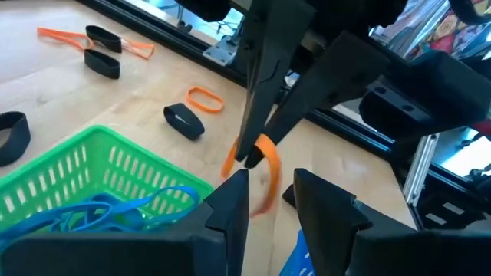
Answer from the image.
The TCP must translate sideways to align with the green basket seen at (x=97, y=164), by 5 inches to the left.
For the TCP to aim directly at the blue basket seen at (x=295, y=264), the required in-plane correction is 1 inch to the right and 4 inches down.
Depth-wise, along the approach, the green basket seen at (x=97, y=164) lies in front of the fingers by 4 inches.
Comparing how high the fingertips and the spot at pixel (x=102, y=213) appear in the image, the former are higher.
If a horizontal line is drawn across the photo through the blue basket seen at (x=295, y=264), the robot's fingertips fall above it.
